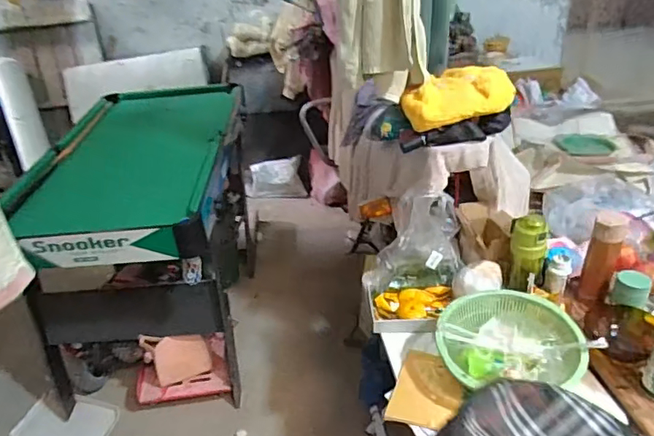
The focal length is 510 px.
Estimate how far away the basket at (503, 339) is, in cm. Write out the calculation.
Edges: (435, 340), (585, 337)
Physical size ≈ 30.0 cm
Size in the image = √((585 − 435)² + (340 − 337)²) = 150 px
Depth = focal length × physical size / size in the image = 510 × 30.0 / 150 = 102.0 cm
